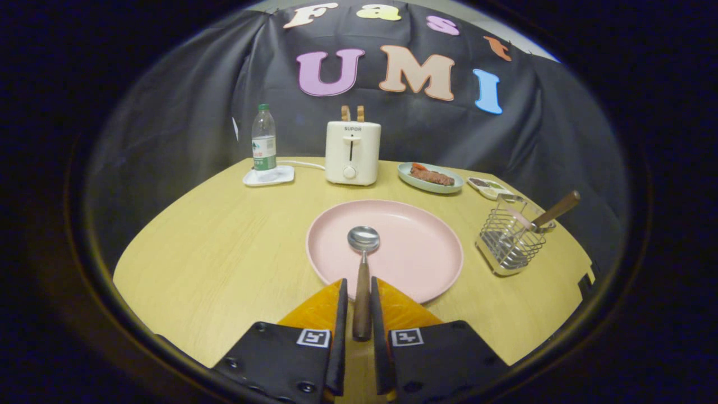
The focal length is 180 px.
> Can you tell how far the pink plate seen at <415, 252> is from the camera?
about 9 inches
> Estimate the distance that separates the yellow wooden table seen at <224, 252> and the small dish seen at <487, 185>.
about 29 inches
> the depth at the small dish seen at <487, 185>?
about 21 inches
> Which of the yellow wooden table seen at <224, 252> or the cream toaster seen at <352, 151> is the shorter distance from the camera?
the yellow wooden table
